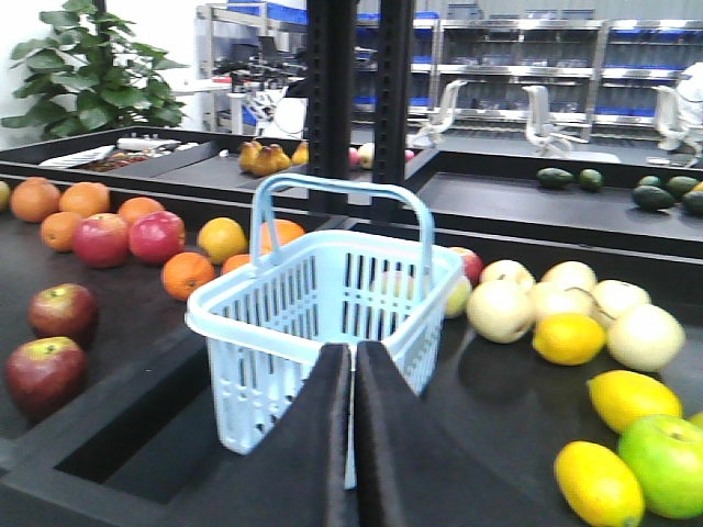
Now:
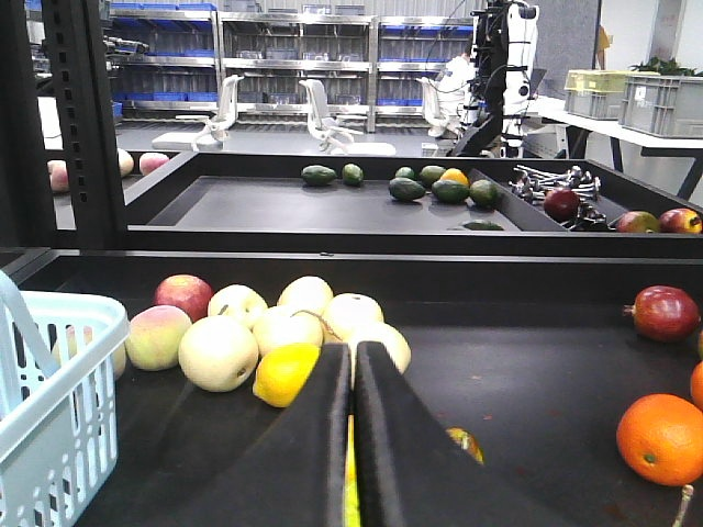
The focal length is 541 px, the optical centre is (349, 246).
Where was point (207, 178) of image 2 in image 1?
[443, 174]
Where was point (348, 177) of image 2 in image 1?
[586, 182]
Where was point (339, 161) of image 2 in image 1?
[577, 166]
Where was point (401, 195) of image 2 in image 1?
[646, 204]
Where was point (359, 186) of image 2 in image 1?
[597, 191]
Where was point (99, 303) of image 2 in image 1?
[439, 252]
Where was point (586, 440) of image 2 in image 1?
out of view
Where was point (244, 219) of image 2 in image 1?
[487, 211]
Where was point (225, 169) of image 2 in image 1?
[462, 166]
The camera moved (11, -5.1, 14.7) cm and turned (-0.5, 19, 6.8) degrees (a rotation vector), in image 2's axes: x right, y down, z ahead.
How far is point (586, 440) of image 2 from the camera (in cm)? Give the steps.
Match in image 1: out of view, so can't triangulate
Estimated depth ≈ 54.7 cm
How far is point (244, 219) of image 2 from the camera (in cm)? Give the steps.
Match in image 1: (487, 211)
Lens distortion: small
Without the rotation = (487, 211) rotated by (0.5, -19, -6.8) degrees = (300, 202)
Parallax in x = 300 − 244 = 56 px
Pixels from centre = 300 − 349 = -49 px
Depth = (focal length × move right − pixels from centre × move ahead) / parallax = (541 × 11 − (-49) × 14.7) / 56 = (5951 − (-720.3)) / 56 = 6671.3 / 56 = 119.1 cm
